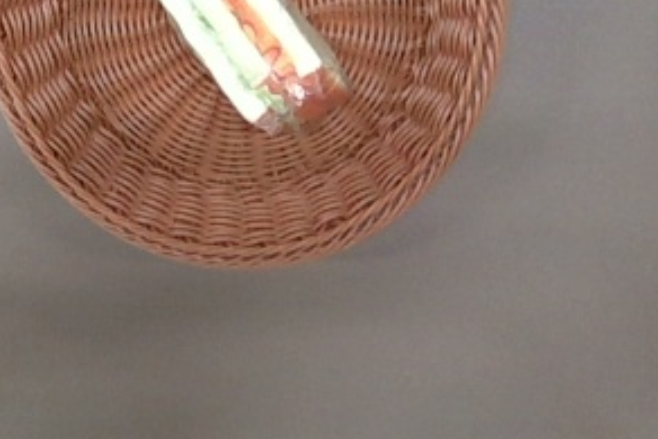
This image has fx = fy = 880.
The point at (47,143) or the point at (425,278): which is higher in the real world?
The point at (47,143)
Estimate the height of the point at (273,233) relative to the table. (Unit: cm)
4.4cm
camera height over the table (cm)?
55.2cm
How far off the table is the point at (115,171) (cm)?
3.0cm
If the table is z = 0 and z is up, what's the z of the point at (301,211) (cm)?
3.4cm
